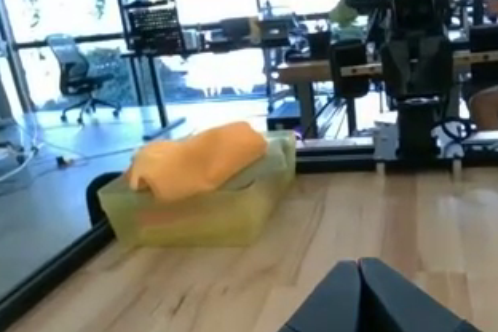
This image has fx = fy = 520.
Need the orange towel's length. Report lengths in meters.
0.153
How far from the camera would you say the orange towel is? Report lengths in meters.
0.564
